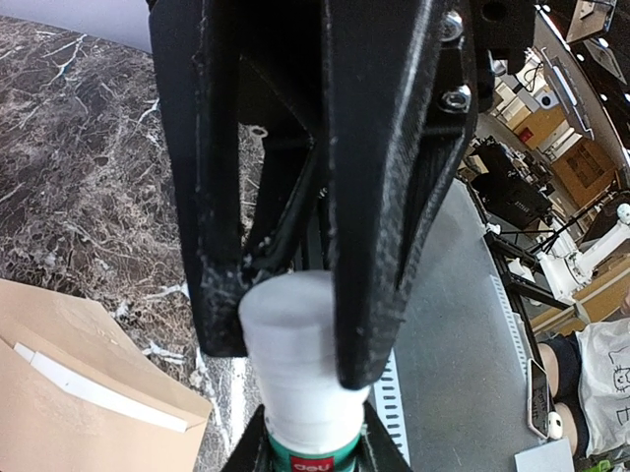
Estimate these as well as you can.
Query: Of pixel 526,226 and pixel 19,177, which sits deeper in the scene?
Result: pixel 526,226
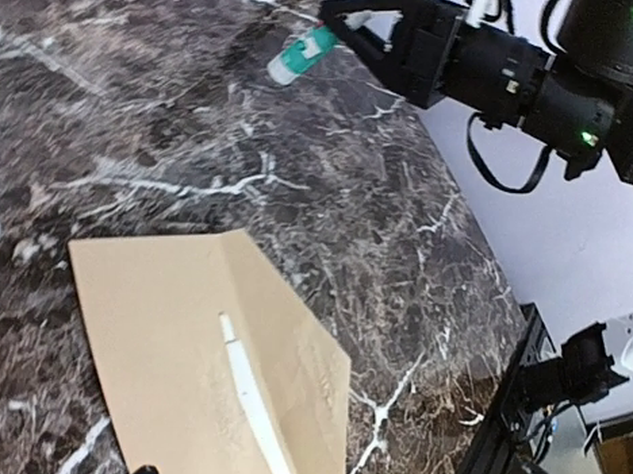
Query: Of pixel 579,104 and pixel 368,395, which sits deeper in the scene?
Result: pixel 368,395
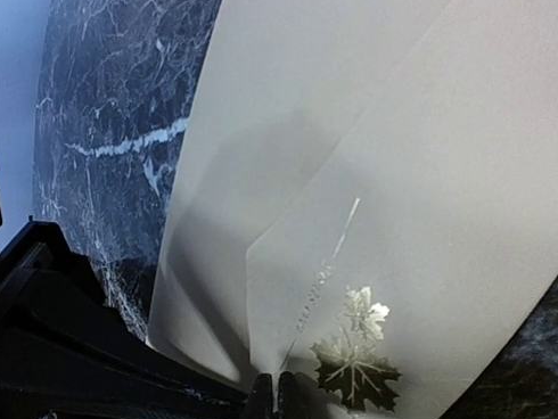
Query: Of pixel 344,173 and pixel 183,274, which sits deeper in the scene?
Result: pixel 183,274
